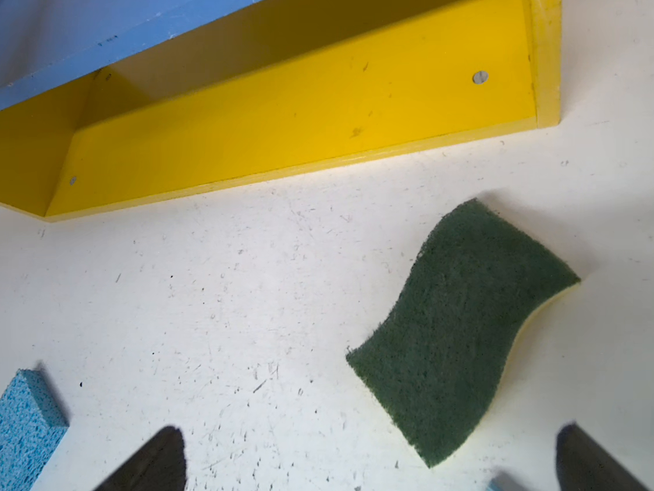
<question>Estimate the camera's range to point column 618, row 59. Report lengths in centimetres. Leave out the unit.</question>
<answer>21</answer>
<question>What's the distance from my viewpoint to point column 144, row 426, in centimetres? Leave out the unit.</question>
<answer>31</answer>
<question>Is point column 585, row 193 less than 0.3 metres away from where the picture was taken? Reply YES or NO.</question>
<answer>YES</answer>
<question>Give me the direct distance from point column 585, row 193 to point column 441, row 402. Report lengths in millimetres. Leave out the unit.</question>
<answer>130</answer>
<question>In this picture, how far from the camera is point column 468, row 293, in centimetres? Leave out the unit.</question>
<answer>19</answer>
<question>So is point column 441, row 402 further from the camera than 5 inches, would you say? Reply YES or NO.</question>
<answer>YES</answer>
